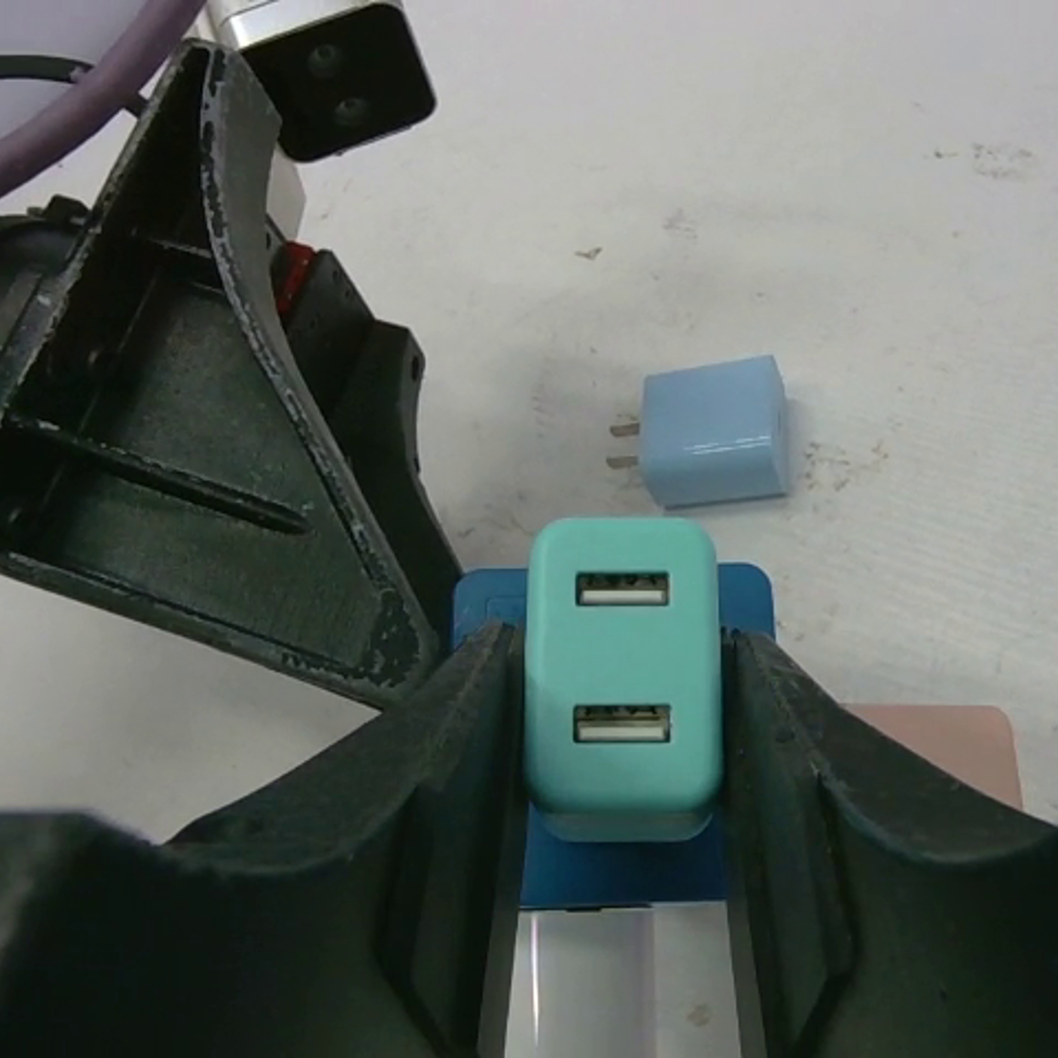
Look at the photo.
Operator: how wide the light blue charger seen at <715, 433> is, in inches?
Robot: ~1.9in
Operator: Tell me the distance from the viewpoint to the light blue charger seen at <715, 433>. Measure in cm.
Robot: ~29.0cm
